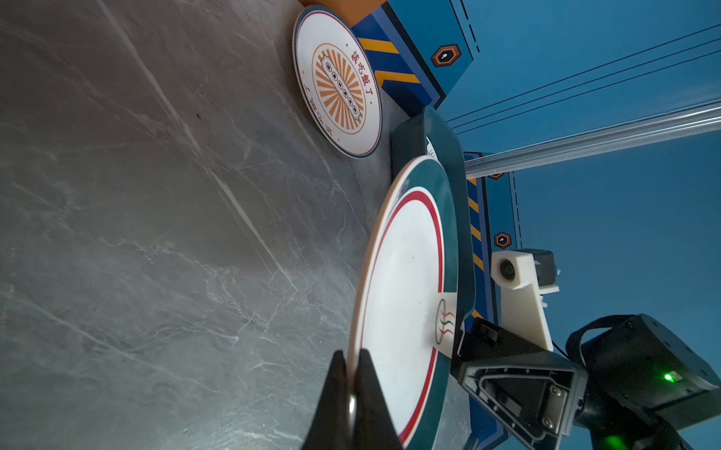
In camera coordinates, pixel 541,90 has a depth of forty-nine centimetres.
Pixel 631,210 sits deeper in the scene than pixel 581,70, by fourteen centimetres.
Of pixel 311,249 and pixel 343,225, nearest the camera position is pixel 311,249.
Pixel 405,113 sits fifty-three centimetres from the camera.
